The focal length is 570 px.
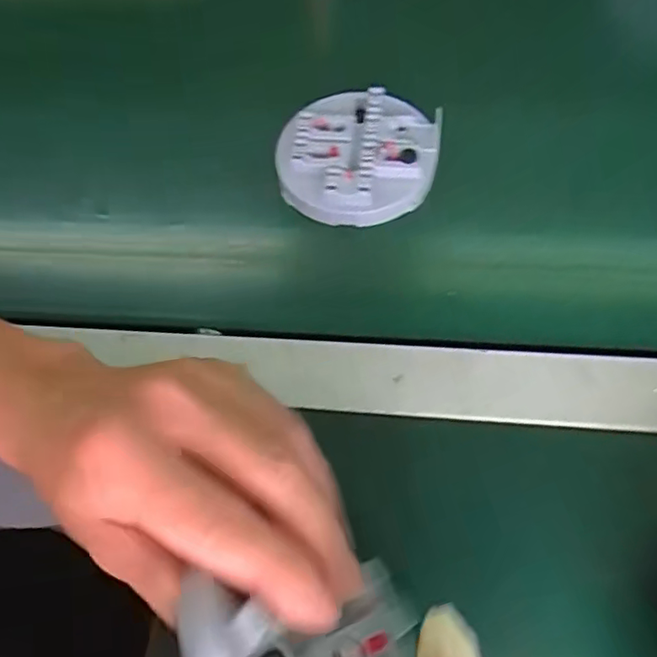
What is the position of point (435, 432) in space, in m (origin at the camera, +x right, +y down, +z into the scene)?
(0.054, 0.053, 0.289)

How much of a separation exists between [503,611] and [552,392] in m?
0.11

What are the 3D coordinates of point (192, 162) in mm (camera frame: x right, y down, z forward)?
(-231, -281, 971)

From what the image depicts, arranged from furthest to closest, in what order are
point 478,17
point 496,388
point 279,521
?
point 478,17 → point 496,388 → point 279,521

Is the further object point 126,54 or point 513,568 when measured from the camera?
point 126,54

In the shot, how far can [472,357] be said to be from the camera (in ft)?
1.01

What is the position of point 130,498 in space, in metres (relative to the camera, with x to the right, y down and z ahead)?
(-0.064, 0.055, 0.184)

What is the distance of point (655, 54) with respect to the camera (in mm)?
813

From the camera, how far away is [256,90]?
82.0 cm

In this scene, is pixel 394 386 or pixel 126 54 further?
pixel 126 54

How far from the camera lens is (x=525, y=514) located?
0.855 ft

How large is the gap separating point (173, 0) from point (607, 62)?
59.7 centimetres

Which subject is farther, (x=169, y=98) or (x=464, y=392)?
(x=169, y=98)

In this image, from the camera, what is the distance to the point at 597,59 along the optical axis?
80.4 centimetres

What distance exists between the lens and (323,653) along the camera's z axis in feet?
0.59

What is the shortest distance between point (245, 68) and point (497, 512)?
0.69 meters

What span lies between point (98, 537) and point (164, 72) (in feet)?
2.29

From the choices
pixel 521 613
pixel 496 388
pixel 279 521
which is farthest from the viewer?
pixel 496 388

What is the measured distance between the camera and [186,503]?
183mm

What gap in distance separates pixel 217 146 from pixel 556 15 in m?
0.52

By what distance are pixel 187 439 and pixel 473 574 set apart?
0.15m

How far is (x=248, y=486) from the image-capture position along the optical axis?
18.7 cm

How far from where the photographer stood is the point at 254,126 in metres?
0.88
